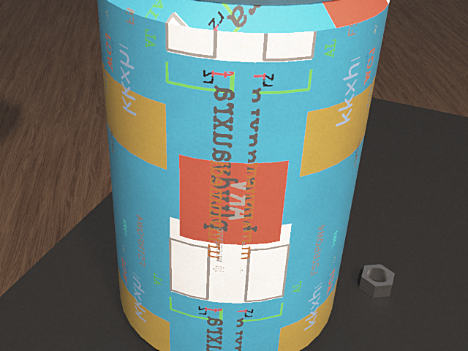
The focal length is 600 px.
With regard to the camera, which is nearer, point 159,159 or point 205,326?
point 159,159

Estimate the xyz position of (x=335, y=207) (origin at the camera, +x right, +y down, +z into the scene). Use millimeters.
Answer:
(32, 10, 189)

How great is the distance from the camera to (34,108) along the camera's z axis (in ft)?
4.62

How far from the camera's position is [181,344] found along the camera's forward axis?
207 millimetres

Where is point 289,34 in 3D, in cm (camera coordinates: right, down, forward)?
(1.3, -3.4, 14.6)

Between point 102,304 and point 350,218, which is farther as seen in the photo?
point 350,218

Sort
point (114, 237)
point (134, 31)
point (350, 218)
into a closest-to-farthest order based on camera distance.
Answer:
point (134, 31)
point (114, 237)
point (350, 218)

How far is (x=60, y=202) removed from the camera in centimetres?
110.5

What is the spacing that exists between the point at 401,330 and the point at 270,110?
12.5 cm

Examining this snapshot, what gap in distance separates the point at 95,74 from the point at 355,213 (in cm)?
138.5

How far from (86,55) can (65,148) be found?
513 mm

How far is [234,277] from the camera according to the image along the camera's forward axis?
18.6cm

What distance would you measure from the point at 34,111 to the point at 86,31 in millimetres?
537

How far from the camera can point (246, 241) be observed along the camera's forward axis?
7.04 inches

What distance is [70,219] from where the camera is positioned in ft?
3.49

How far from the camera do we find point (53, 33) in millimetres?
1824

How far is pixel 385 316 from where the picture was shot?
24.3 cm
